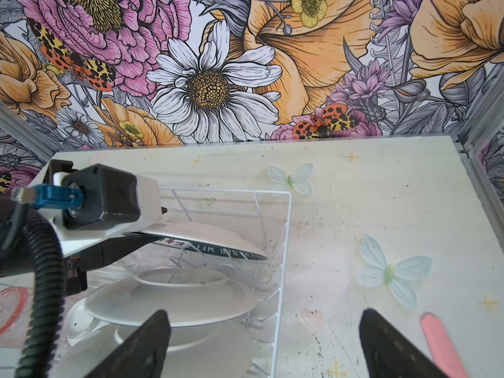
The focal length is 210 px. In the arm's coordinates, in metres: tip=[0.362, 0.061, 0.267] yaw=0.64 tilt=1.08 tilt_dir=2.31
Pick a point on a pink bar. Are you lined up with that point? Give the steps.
Pink bar: pixel (439, 343)
Where the gripper would land if lowered vertically: (294, 344)
Error right in the image ≈ 0.186 m
Error up in the image ≈ -0.004 m
Image right, in the arm's axes = (cos(yaw), sin(yaw)) = (cos(0.64), sin(0.64)) = (0.802, 0.597)
Image up, in the arm's axes = (-sin(yaw), cos(yaw)) = (-0.597, 0.802)
Move = error right * image right + error up * image up = 0.186 * (0.802, 0.597) + (-0.004) * (-0.597, 0.802) = (0.152, 0.108) m
New position = tip + move = (0.362, 0.061) + (0.152, 0.108) = (0.514, 0.169) m
Length of the move = sqrt(0.152^2 + 0.108^2) = 0.186 m
Lined up (within 0.02 m)? 0.186 >= 0.02, so no
